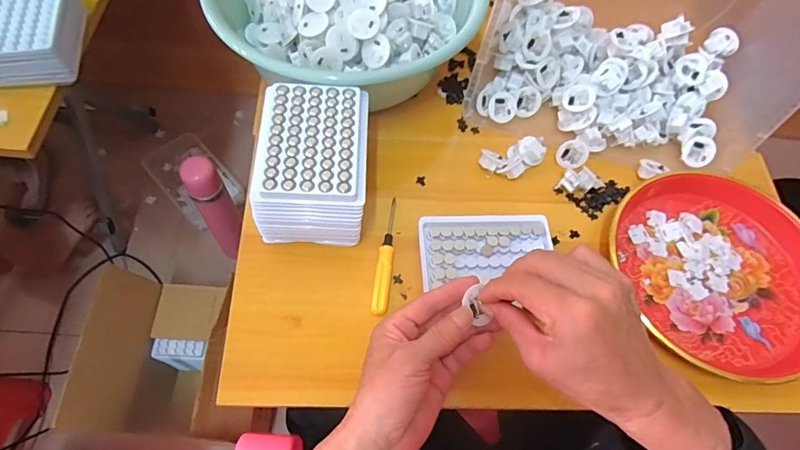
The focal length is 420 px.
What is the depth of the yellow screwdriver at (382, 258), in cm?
43.0
